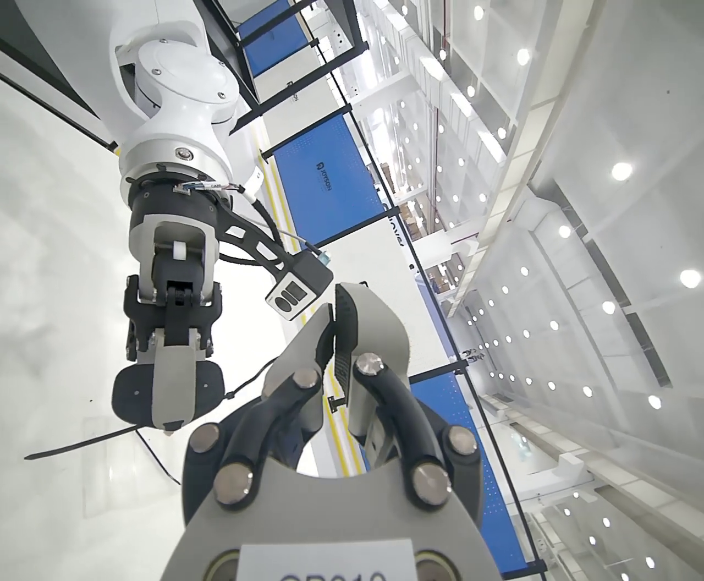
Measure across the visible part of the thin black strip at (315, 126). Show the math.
Real span ~ 64.8 cm
Edge pixels: (262, 156), (351, 106)
Apparent span = sqrt((351 - 262)**2 + (156 - 106)**2) = 102 px
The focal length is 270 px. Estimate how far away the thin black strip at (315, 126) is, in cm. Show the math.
Distance = focal length * real span / apparent span = 270 * 64.8 / 102 = 171.5 cm
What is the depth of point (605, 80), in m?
2.048
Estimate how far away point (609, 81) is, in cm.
201.8
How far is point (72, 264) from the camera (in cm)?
27.9
